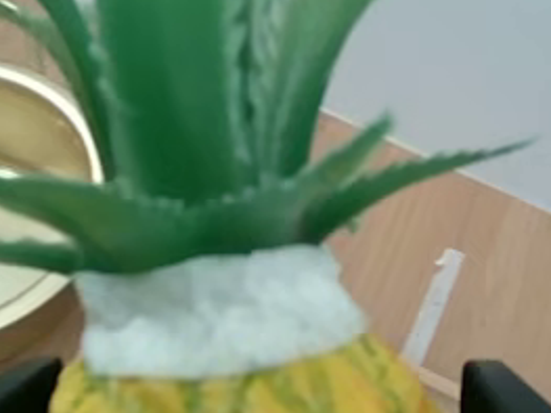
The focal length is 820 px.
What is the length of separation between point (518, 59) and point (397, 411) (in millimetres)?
363

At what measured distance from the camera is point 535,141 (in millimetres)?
460

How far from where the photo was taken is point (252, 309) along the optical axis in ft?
0.305

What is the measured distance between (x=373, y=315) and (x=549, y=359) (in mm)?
100

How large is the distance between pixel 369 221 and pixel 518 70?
12.2cm

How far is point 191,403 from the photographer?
0.089 meters

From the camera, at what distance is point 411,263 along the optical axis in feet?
1.521

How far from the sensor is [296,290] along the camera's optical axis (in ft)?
0.314

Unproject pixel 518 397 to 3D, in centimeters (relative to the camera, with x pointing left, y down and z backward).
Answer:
(-3.1, 2.4, -10.1)

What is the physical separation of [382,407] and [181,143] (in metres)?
0.038

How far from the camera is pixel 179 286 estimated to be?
0.094 meters

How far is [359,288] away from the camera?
17.74 inches

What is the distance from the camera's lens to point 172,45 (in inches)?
3.30

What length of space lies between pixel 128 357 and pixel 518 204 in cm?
43.7

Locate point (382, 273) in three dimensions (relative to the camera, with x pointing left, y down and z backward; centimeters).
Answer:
(-6.1, 3.8, -45.8)

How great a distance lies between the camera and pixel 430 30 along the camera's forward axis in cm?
43.7

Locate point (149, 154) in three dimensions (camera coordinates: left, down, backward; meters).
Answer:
(0.013, -0.006, -0.090)
